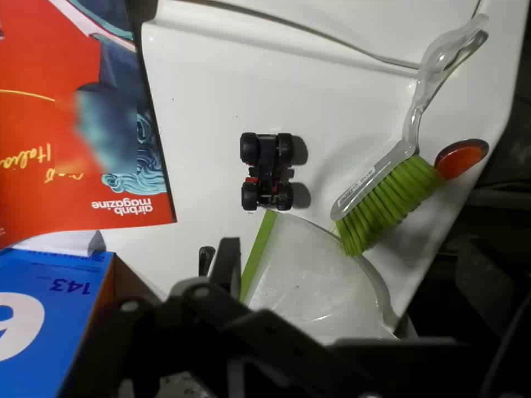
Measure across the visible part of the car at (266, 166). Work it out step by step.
Physical size: about 8.0 cm
Edge pixels: (266, 134), (266, 206)
Size in pixels = 206 - 134 = 72 px
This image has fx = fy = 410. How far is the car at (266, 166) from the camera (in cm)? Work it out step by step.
Distance from the camera = focal length * physical size / size in pixels = 410 * 8.0 / 72 = 45.6 cm
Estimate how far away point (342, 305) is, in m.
0.581
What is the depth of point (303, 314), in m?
0.589
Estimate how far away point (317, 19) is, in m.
0.392
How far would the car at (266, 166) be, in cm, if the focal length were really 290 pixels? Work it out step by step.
Distance from the camera = focal length * physical size / size in pixels = 290 * 8.0 / 72 = 32.2 cm
